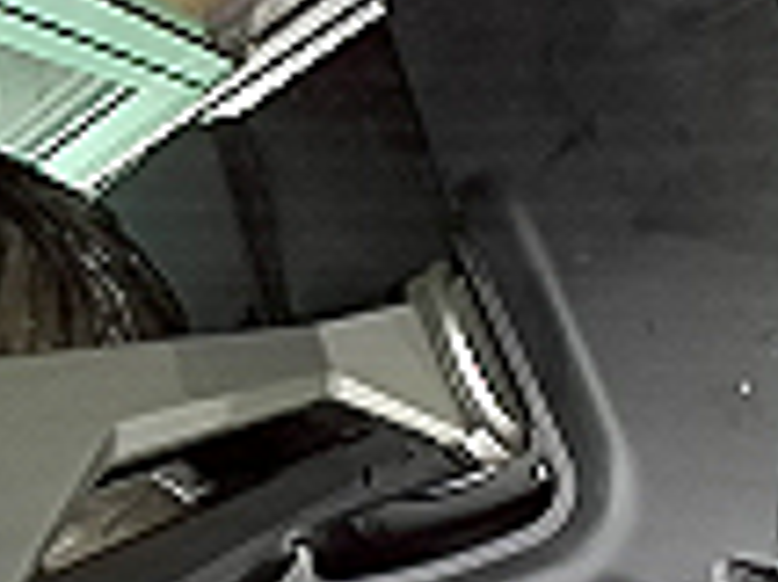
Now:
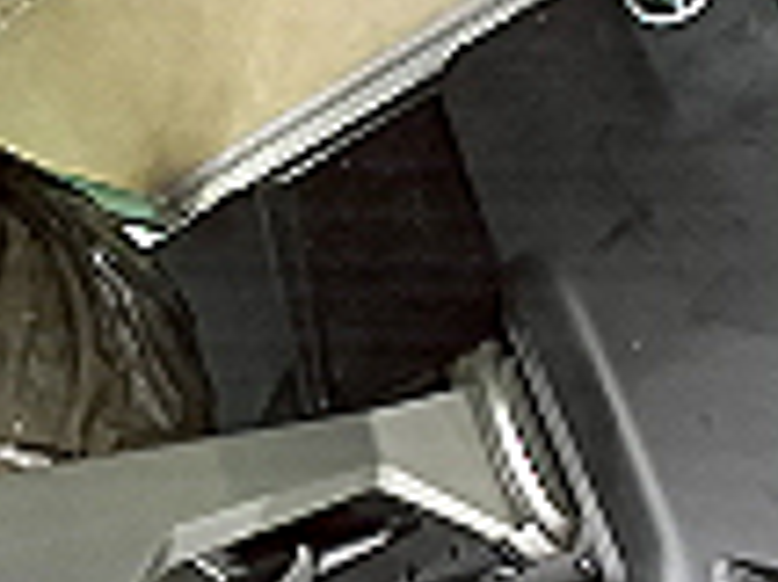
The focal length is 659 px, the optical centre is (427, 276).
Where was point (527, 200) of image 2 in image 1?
[474, 119]
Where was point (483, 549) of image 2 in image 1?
[438, 455]
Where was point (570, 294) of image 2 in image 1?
[519, 213]
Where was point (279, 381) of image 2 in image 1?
[245, 320]
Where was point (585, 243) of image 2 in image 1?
[531, 160]
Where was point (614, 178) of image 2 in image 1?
[559, 93]
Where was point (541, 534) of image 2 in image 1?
[491, 438]
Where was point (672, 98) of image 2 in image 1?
[614, 9]
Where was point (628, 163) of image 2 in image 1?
[572, 78]
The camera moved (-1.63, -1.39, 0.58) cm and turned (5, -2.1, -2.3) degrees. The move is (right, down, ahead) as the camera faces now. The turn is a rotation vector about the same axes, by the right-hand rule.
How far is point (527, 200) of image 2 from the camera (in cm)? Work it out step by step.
Match in image 1: (474, 119)
Lens distortion: small
Corrected for the turn = (474, 119) rotated by (-5, 2.1, 2.3) degrees = (502, 181)
Parallax in x = 502 − 527 = -25 px
Pixels from centre = 502 − 427 = 75 px
Depth = (focal length × move right − pixels from centre × move ahead) ÷ parallax = (659 × (-1.63) − 75 × 0.58) ÷ (-25) = (-1074.17 − 43.5) ÷ (-25) = -1117.67 ÷ (-25) = 44.7 cm
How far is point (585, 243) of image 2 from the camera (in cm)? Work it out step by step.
Match in image 1: (531, 160)
Lens distortion: small
Corrected for the turn = (531, 160) rotated by (-5, 2.1, 2.3) degrees = (558, 223)
Parallax in x = 558 − 585 = -27 px
Pixels from centre = 558 − 427 = 131 px
Depth = (focal length × move right − pixels from centre × move ahead) ÷ parallax = (659 × (-1.63) − 131 × 0.58) ÷ (-27) = (-1074.17 − 75.98) ÷ (-27) = -1150.15 ÷ (-27) = 42.6 cm
